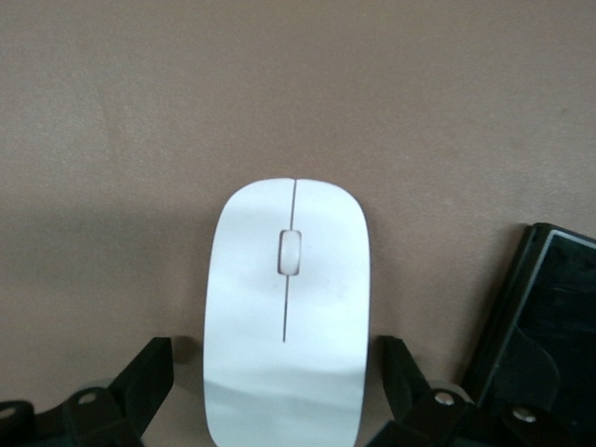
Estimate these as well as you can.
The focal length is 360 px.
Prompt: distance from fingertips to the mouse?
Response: 0.060m.

